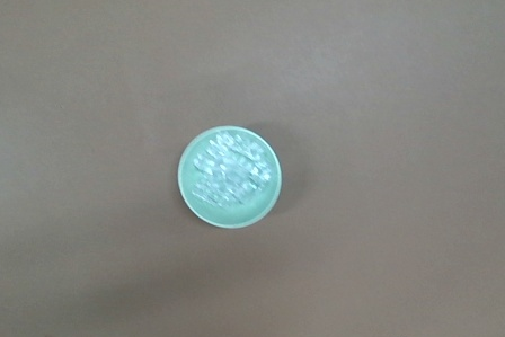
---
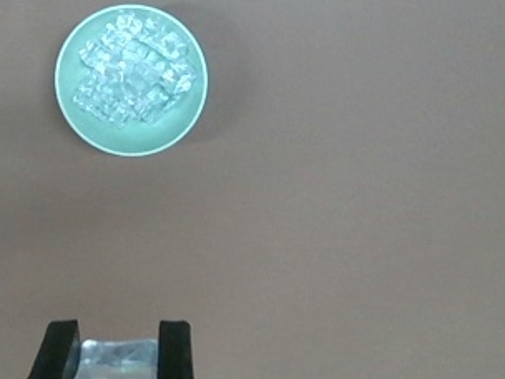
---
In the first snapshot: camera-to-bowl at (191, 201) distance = 59.8 cm
